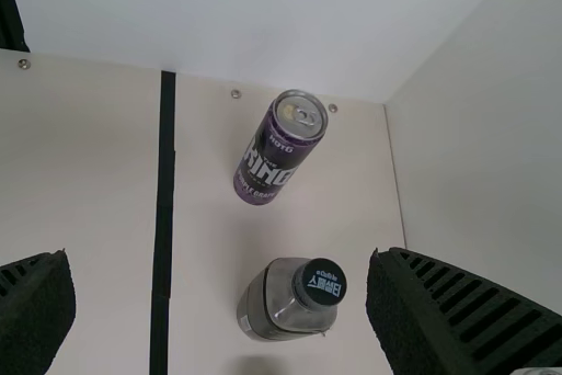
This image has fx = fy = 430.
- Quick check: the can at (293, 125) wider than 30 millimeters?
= yes
